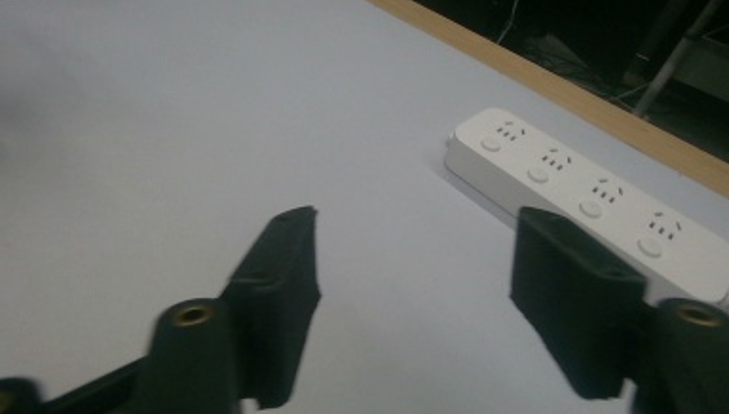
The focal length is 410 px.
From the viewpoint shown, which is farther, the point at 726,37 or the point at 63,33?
the point at 726,37

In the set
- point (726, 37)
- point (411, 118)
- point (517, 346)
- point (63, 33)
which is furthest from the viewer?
point (726, 37)

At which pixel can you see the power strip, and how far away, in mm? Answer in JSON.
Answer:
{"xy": [583, 187], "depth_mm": 287}

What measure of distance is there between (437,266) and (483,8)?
1596 mm

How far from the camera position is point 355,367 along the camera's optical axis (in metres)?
0.217

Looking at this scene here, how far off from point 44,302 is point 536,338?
27.4 centimetres

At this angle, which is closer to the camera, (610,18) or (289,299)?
(289,299)

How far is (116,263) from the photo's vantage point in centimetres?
24.2

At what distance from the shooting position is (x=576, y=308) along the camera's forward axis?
75 millimetres

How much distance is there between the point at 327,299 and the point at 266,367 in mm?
173

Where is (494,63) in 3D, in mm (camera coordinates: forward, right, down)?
(495, 157, -173)

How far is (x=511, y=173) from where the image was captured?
11.36 inches

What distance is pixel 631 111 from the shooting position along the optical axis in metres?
1.621

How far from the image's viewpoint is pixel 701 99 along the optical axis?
5.332ft

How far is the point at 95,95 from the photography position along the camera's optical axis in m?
0.345

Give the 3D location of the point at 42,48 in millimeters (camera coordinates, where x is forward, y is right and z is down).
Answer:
(382, -296, -146)

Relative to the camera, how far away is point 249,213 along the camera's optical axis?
0.279 m

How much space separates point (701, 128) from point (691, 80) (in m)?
0.353
